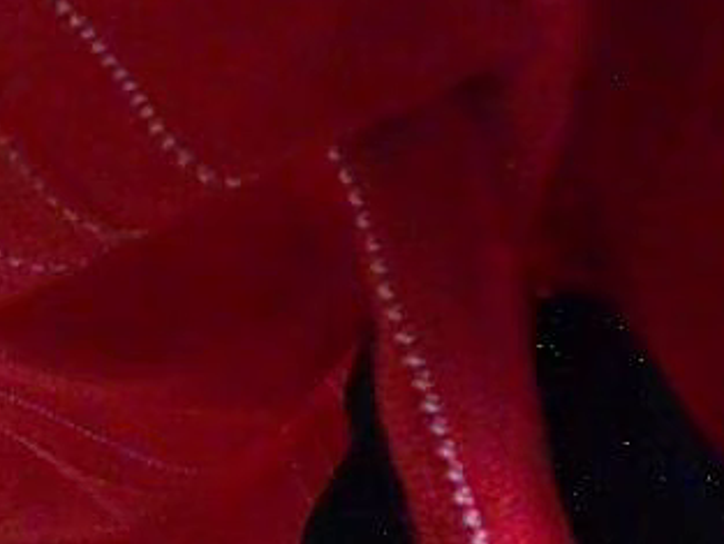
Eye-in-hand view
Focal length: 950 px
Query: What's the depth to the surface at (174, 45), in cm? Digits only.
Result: 6.4
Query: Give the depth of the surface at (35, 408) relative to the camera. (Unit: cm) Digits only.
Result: 11.4
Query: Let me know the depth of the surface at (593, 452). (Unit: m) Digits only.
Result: 0.062
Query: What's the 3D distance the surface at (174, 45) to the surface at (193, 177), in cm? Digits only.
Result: 0.9
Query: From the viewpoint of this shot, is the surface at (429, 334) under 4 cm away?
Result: No
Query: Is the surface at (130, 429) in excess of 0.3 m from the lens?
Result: No
